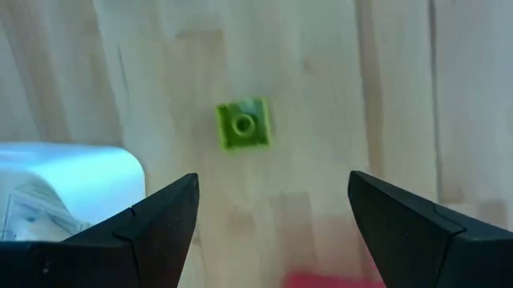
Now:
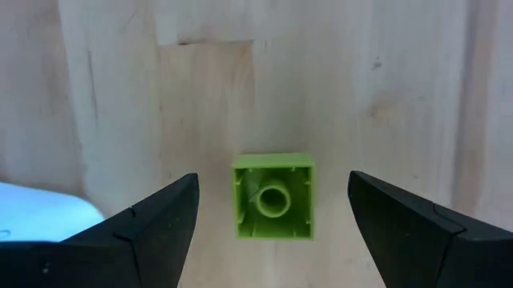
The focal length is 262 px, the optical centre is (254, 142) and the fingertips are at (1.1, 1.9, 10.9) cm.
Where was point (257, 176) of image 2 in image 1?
[232, 110]
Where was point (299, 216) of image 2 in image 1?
[259, 131]
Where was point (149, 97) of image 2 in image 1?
[160, 73]
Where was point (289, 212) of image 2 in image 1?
[255, 131]
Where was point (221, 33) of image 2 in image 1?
[201, 27]
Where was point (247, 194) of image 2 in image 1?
[227, 123]
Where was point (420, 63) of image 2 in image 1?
[327, 31]
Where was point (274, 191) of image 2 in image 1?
[244, 118]
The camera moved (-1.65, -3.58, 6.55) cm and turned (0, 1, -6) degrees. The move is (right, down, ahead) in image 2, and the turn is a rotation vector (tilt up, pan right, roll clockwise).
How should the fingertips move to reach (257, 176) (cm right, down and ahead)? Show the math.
In image 1: (232, 110)
Lens distortion: small
With the camera's turn undone = (232, 110) rotated by (0, -1, 6) degrees = (231, 108)
Shift in y = 108 - 176 = -68 px
Pixels from centre = 108 - 142 = -34 px
Depth = (focal length · move down - pixels from centre · move ahead) / shift = (262 · (-3.58) - (-34) · 6.55) / (-68) = (-937.96 - (-222.7)) / (-68) = -715.26 / (-68) = 10.5 cm
Right of the camera = (x - centre x) · depth / focal length = (257 - 254) · 10.5 / 262 = 0.1 cm
Down from the camera = (y - centre y) · depth / focal length = (176 - 142) · 10.5 / 262 = 1.4 cm
Offset = (right, down, depth) - fingertips = (0.1, 1.4, 10.5) - (1.1, 1.9, 10.9) = (-1.0, -0.5, -0.4) cm
Between the fingers? yes
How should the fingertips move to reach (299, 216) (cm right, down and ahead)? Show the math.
In image 1: (259, 131)
Lens distortion: small
With the camera's turn undone = (259, 131) rotated by (0, -1, 6) degrees = (256, 131)
Shift in y = 131 - 216 = -85 px
Pixels from centre = 131 - 142 = -11 px
Depth = (focal length · move down - pixels from centre · move ahead) / shift = (262 · (-3.58) - (-11) · 6.55) / (-85) = (-937.96 - (-72.05)) / (-85) = -865.91 / (-85) = 10.2 cm
Right of the camera = (x - centre x) · depth / focal length = (299 - 254) · 10.2 / 262 = 1.8 cm
Down from the camera = (y - centre y) · depth / focal length = (216 - 142) · 10.2 / 262 = 2.9 cm
Offset = (right, down, depth) - fingertips = (1.8, 2.9, 10.2) - (1.1, 1.9, 10.9) = (0.7, 1.0, -0.7) cm
Between the fingers? yes
